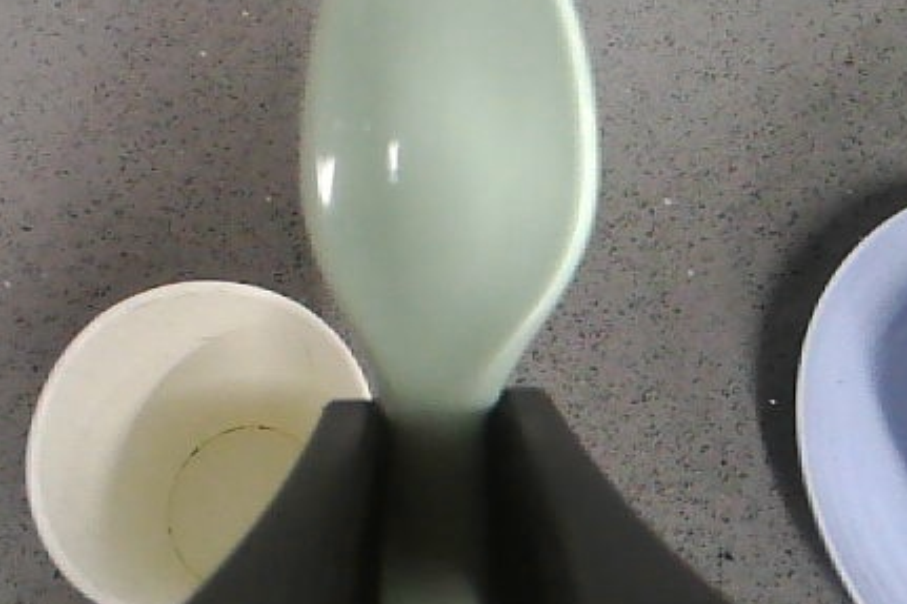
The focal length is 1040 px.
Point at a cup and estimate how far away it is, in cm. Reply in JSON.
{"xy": [175, 415], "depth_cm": 34.9}
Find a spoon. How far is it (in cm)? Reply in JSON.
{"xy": [447, 133], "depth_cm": 11.8}
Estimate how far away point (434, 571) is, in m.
0.111
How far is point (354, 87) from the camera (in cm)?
12.2
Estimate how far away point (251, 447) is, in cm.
39.1
